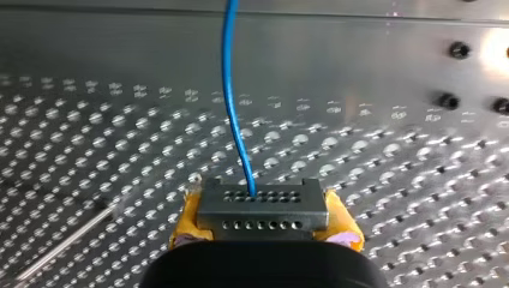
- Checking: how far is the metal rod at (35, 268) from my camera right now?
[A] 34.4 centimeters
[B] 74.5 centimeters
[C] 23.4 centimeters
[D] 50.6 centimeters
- C
